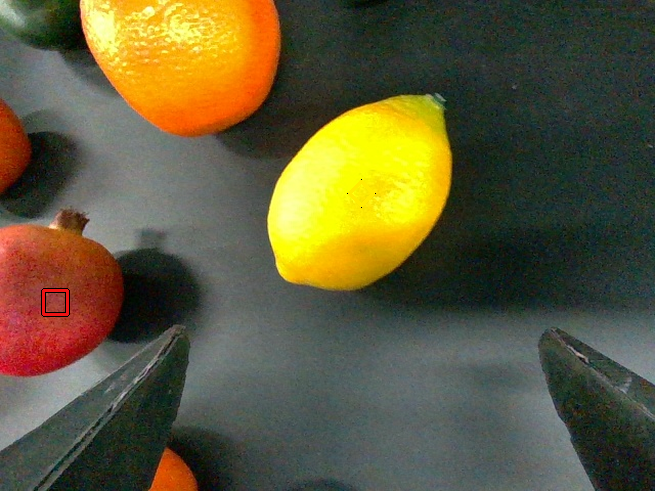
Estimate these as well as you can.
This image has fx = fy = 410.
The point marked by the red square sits 16.2 cm from the gripper's fingertips.
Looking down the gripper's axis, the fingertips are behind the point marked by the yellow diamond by 5.6 cm.
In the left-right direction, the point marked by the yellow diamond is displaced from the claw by 0.3 cm right.
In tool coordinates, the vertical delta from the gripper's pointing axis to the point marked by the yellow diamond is 1.6 cm up.
